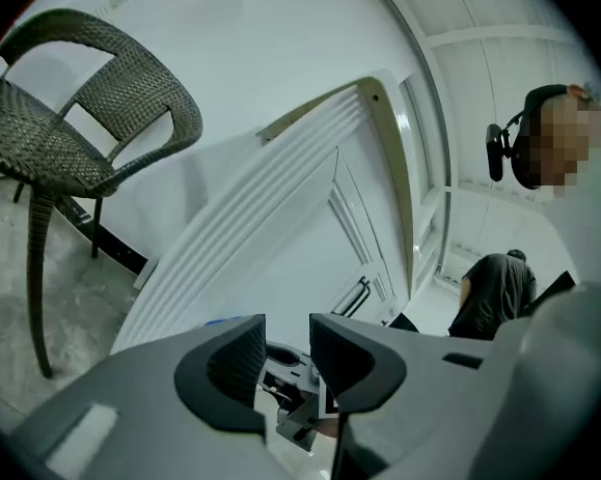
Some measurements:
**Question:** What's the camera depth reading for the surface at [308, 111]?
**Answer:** Approximately 15.2 cm

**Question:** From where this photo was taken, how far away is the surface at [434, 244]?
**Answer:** Approximately 250.8 cm

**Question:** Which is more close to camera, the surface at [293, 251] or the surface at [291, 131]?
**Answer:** The surface at [291, 131]

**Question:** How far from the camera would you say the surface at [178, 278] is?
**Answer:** Approximately 14.2 cm

